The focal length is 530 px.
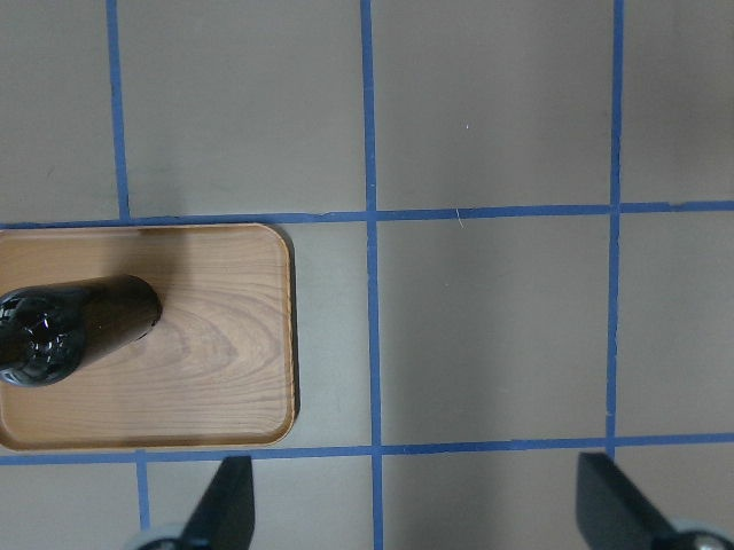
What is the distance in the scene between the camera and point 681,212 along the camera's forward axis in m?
0.53

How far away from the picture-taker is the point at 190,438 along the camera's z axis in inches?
21.29

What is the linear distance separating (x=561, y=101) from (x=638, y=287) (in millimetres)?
200

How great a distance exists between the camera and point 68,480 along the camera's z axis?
545 mm

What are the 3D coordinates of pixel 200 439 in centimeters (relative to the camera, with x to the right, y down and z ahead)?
(-17.5, 16.9, 54.1)

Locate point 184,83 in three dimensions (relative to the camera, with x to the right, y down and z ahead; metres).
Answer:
(-0.181, -0.184, 0.511)

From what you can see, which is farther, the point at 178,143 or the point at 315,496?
the point at 315,496

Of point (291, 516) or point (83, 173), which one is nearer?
point (83, 173)

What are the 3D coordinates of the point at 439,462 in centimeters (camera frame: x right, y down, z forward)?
(7.0, 19.5, 54.8)

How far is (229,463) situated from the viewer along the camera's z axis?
14.1cm

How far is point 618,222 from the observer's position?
0.53 meters

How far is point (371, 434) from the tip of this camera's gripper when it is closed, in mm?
398

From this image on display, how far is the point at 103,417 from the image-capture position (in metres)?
0.54

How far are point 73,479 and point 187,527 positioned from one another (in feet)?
1.74

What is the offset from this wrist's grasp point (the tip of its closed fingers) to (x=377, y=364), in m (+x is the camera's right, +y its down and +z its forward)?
(-0.006, 0.034, 0.377)

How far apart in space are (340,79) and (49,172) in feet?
0.98

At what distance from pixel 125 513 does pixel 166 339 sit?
0.19 m

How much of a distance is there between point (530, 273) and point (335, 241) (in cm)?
19.7

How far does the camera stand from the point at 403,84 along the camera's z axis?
51.3 centimetres

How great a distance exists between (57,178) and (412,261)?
35.7 cm

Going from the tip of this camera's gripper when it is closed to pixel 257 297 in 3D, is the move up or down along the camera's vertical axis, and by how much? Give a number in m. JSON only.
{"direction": "up", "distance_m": 0.035}

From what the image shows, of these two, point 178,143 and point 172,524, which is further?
point 172,524

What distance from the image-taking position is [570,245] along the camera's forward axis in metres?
0.53

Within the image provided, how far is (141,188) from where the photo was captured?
52.0 cm

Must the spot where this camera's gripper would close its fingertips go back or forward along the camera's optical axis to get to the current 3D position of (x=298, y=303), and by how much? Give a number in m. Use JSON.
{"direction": "forward", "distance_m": 0.371}
